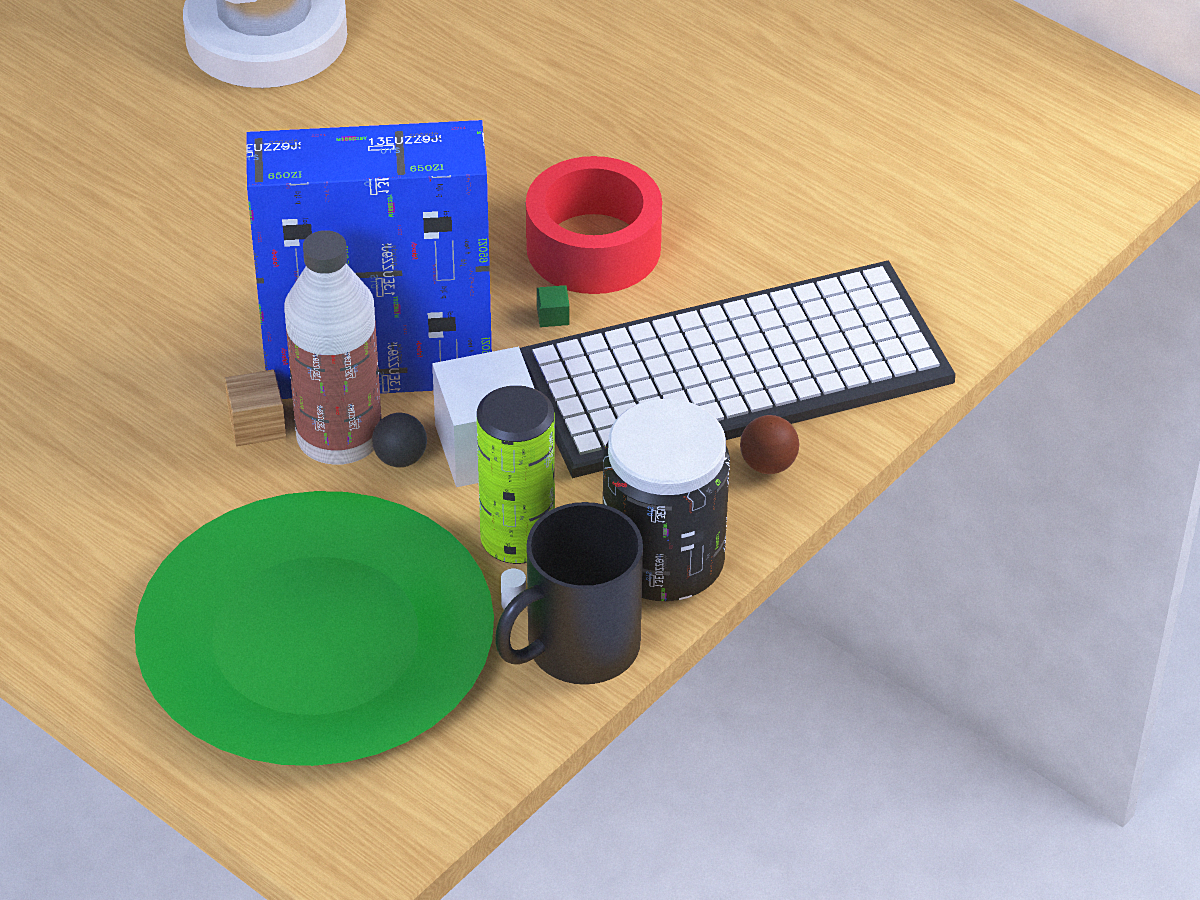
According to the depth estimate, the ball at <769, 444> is two hundred twenty-eight centimetres from the camera.
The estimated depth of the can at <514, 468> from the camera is two hundred seventeen centimetres.
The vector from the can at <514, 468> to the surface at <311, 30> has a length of fifty-eight centimetres.
